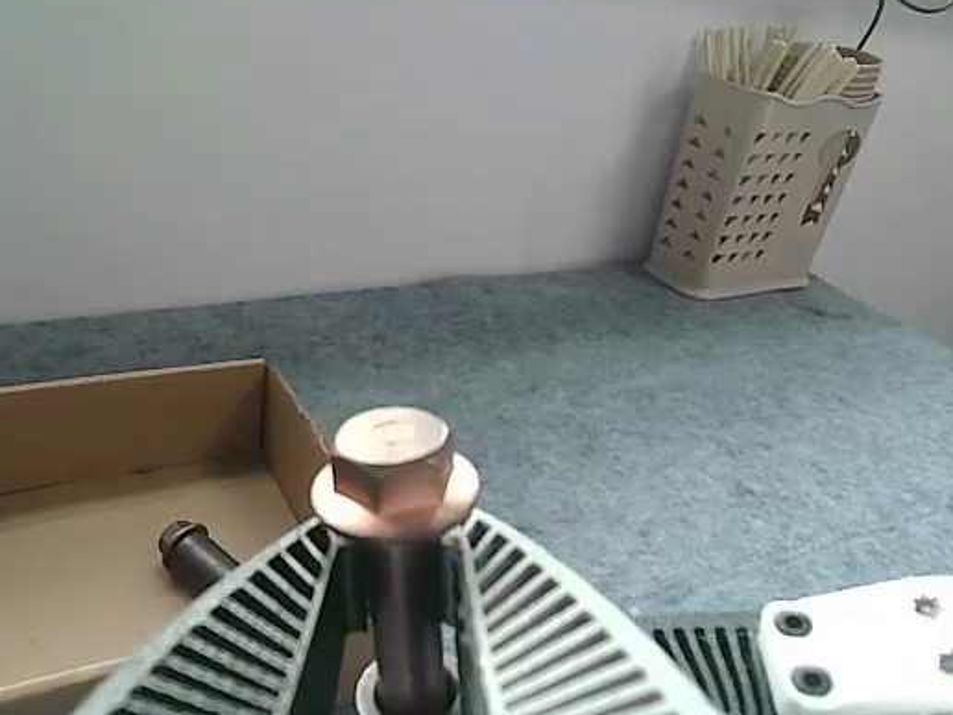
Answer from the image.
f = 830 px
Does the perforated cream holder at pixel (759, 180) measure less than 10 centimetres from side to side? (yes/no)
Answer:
no
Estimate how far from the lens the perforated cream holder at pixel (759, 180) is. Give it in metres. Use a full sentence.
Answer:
The z-distance from the camera to the perforated cream holder at pixel (759, 180) is 0.698 metres.
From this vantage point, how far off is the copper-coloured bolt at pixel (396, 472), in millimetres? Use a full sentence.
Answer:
From the lens, the copper-coloured bolt at pixel (396, 472) is about 109 millimetres away.
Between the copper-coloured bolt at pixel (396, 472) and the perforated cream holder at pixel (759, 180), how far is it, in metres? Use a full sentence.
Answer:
Measured point to point, the perforated cream holder at pixel (759, 180) and the copper-coloured bolt at pixel (396, 472) are 0.678 metres apart.
